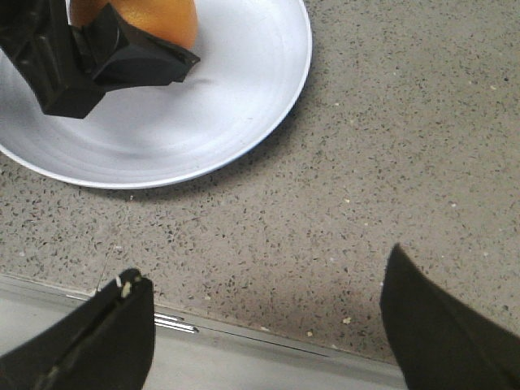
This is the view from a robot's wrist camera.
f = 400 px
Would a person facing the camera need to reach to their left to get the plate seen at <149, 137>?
No.
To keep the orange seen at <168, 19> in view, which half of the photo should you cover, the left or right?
Right.
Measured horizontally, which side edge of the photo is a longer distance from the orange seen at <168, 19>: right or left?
Right.
